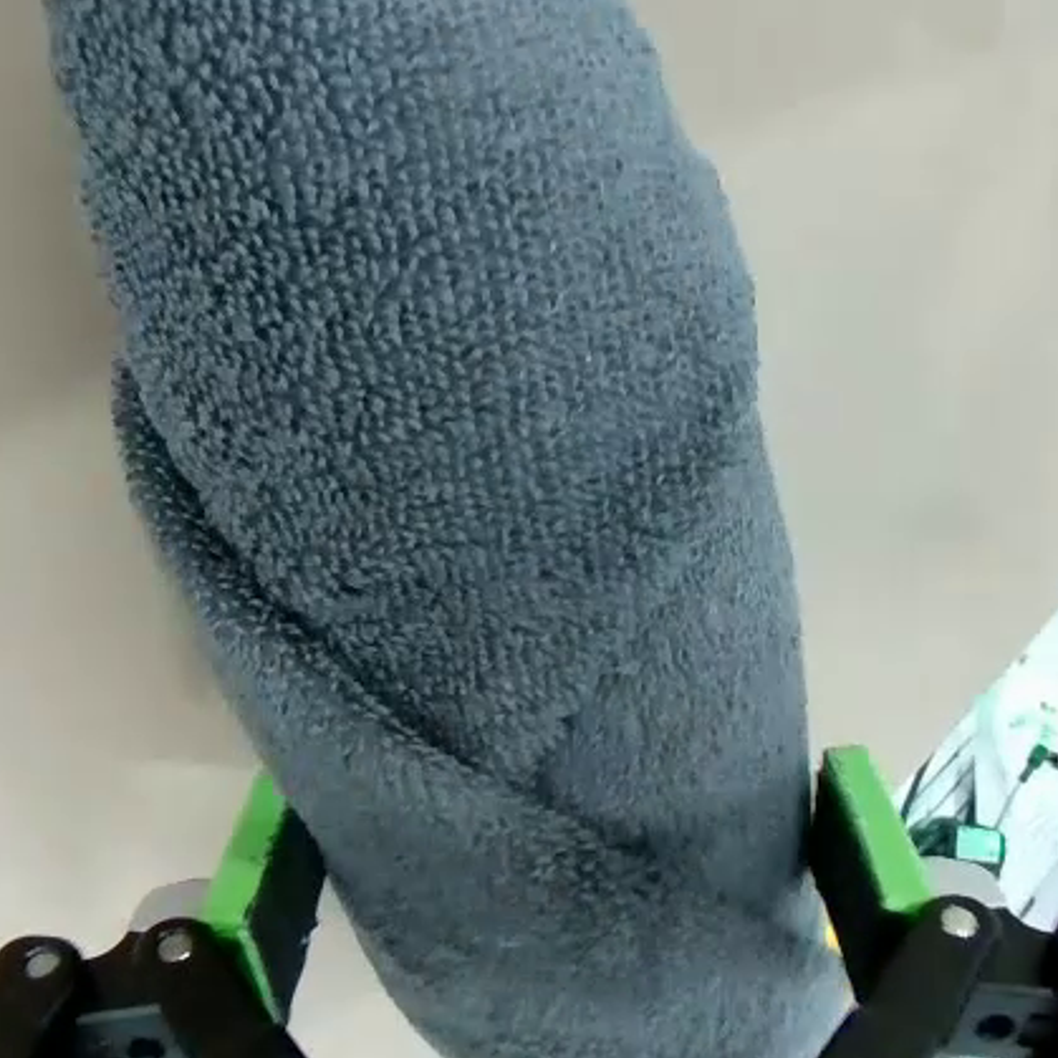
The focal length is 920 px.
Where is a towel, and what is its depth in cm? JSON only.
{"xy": [430, 415], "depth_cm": 9.2}
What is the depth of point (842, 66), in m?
0.224
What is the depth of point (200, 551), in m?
0.100
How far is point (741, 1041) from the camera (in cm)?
12.6
